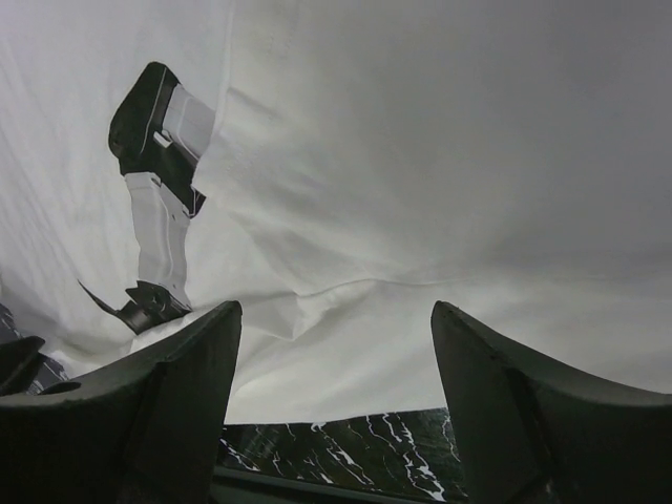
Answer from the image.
How much is the distance from point 104,89 to point 212,240 in cm? Number only.
Answer:
9.1
How far is point 215,165 located from point 515,140 in cm? Number only.
Answer:
13.3
distance camera point 515,140
Use cm. Number only.
Answer:
13.2
